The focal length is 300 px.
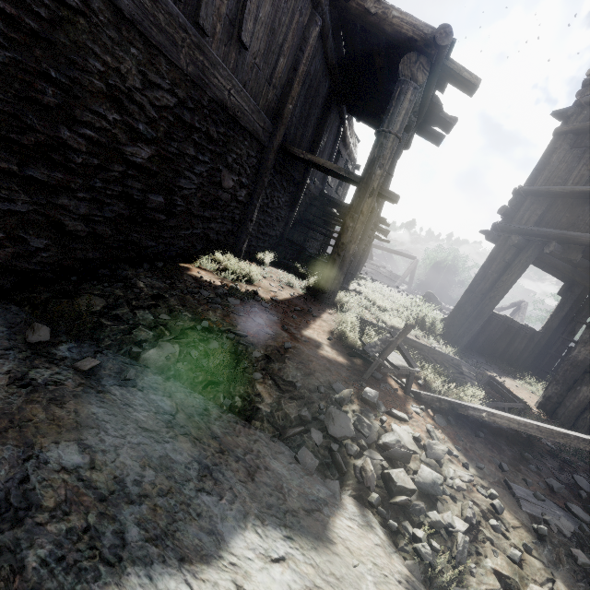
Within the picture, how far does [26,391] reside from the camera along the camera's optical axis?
1.64m

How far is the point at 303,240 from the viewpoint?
35.4 ft

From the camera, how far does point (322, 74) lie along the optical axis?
6699mm

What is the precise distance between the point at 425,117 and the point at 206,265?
7.21m

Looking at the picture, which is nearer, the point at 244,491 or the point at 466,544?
the point at 244,491

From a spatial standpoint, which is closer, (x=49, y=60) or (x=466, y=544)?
(x=466, y=544)

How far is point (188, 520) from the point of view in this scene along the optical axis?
1.36 metres

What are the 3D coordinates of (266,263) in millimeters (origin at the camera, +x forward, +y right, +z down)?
(7000, -667, -755)

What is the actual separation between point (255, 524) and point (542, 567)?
196 centimetres

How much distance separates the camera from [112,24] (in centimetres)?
240

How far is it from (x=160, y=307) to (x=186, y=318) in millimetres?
293

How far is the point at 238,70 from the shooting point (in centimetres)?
405

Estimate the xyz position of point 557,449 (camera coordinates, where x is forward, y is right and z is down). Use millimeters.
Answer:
(3594, 3195, 1881)

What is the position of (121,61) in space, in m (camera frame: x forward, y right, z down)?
(2.58, -1.52, -2.04)

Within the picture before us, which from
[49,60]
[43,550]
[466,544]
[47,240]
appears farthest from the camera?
[47,240]

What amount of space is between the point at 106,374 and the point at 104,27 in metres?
2.73

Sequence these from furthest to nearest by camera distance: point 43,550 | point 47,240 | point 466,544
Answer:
point 47,240 → point 466,544 → point 43,550

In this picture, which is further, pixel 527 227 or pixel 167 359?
pixel 527 227

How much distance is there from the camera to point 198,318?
3.11 metres

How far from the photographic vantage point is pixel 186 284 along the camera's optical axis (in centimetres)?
378

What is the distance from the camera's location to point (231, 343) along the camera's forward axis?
2947mm

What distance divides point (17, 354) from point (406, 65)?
6800mm

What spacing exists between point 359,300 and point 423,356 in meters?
3.02
